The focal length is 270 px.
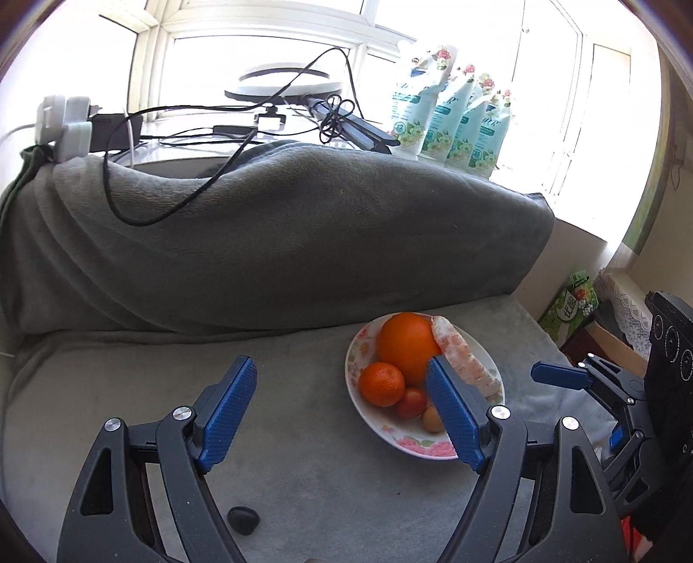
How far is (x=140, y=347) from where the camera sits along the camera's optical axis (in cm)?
22.8

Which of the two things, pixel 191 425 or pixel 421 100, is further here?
pixel 421 100

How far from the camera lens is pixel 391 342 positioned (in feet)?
0.802

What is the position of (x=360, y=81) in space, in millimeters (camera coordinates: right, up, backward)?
(72, 779, -781)

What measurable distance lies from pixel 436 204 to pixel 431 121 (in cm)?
26.2

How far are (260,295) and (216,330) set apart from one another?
71mm

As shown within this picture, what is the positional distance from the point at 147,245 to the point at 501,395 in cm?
36.2

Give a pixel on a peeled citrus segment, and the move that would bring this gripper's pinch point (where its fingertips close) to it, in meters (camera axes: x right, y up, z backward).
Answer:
[464, 360], offset (0.111, -0.030, -0.085)

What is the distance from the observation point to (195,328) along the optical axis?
24.8 centimetres

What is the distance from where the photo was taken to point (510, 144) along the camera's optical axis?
3.665 ft

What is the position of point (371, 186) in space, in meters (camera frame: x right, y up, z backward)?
(0.026, 0.087, -0.217)

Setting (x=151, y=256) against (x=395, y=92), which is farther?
(x=395, y=92)

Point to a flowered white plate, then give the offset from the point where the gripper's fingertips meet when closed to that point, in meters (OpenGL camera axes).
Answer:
(386, 429), offset (0.038, -0.085, -0.070)

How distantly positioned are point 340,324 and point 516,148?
1.566 metres

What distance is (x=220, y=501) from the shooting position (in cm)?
14.1

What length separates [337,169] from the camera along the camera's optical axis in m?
0.197

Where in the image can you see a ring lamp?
(315, 87)

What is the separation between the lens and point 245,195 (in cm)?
17.0

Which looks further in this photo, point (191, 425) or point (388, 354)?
point (388, 354)

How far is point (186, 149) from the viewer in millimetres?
196
